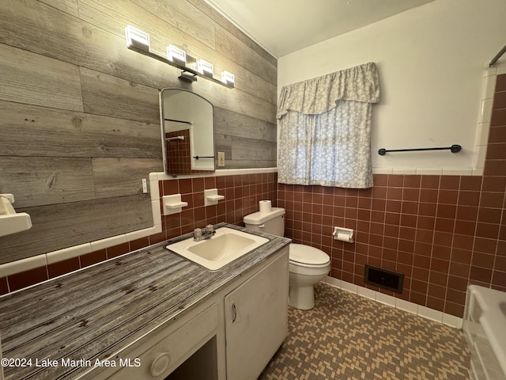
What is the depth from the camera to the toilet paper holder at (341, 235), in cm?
197.0
